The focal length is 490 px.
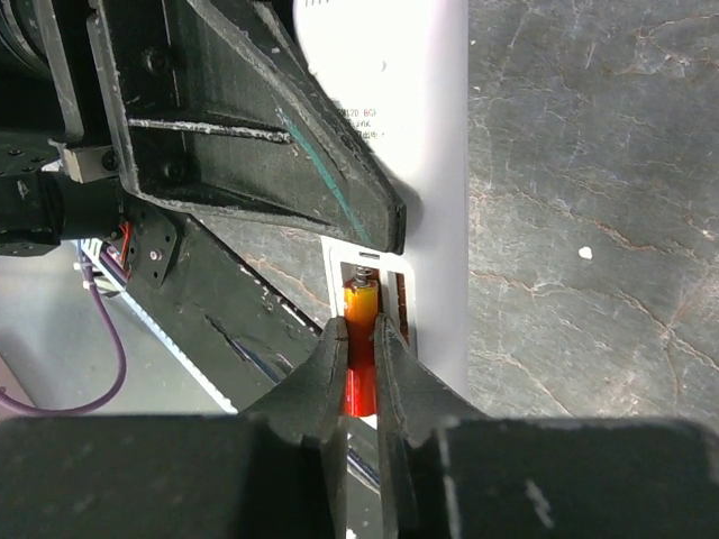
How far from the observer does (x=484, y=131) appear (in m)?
0.282

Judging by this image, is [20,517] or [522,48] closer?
[20,517]

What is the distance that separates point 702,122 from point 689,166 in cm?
2.1

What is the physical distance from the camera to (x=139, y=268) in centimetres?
46.9

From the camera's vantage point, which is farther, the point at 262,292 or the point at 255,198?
the point at 262,292

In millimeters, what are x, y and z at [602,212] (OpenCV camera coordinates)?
(129, -30, 254)

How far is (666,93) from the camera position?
232 mm

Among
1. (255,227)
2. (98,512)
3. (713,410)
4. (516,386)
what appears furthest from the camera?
(255,227)

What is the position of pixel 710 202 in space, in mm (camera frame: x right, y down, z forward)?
(168, -32, 228)

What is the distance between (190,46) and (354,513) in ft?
1.124

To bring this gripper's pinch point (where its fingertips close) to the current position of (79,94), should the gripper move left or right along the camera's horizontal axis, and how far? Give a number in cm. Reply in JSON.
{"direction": "left", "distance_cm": 8.0}

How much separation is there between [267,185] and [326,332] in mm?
43

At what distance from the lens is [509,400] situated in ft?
0.964

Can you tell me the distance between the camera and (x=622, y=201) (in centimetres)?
24.8

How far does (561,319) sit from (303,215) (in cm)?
19.7

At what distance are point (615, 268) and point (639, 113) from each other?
0.079 meters

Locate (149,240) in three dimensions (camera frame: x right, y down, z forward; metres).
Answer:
(-0.194, -0.027, 0.453)

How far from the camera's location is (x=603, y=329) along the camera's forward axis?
0.260m

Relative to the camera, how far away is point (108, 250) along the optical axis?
0.508 m

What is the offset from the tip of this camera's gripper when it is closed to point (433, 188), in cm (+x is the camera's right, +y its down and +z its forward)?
(1.7, -3.7, -3.1)

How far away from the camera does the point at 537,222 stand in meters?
0.272

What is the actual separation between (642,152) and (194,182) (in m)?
0.215

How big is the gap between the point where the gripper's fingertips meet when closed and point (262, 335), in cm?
26.5

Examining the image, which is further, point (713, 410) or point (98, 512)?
point (713, 410)

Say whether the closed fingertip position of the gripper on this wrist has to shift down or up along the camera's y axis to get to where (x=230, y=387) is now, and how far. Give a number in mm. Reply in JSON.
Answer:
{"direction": "down", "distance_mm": 85}

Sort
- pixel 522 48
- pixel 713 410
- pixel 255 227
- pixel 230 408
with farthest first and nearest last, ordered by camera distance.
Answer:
pixel 230 408, pixel 255 227, pixel 522 48, pixel 713 410

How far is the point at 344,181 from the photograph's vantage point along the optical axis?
0.116 m
